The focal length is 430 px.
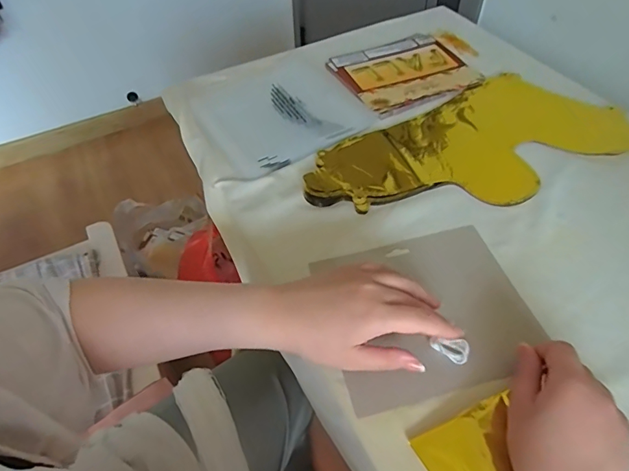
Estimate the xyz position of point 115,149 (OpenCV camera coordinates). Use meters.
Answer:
(-0.861, -0.371, 1.856)

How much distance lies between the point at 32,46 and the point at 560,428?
1.789 metres

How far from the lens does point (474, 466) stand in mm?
331

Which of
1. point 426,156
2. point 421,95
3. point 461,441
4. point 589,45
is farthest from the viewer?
point 589,45

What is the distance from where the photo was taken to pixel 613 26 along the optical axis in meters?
1.061

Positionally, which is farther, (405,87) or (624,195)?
(405,87)

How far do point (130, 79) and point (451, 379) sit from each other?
1848mm

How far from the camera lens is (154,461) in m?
0.504

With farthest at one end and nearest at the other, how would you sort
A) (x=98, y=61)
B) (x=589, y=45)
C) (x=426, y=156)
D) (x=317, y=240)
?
(x=98, y=61), (x=589, y=45), (x=426, y=156), (x=317, y=240)

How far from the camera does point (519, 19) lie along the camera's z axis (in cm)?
109.6

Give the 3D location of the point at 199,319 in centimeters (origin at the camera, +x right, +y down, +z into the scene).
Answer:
(-9.8, 7.1, 36.9)

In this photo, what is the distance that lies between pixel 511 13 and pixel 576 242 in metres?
0.872

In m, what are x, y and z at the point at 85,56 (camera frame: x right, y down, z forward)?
(-0.865, -0.681, 1.618)

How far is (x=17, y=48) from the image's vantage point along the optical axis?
1.445 meters

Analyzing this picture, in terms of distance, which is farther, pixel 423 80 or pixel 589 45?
pixel 589 45

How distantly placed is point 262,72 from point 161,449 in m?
0.555

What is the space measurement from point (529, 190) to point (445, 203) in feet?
0.339

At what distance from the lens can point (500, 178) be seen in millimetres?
525

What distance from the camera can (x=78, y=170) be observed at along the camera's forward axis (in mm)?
1841

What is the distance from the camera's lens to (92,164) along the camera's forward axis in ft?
6.078

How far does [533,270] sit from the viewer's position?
17.56 inches

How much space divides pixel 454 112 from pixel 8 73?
1.603 metres

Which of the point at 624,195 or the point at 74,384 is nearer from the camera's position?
the point at 74,384
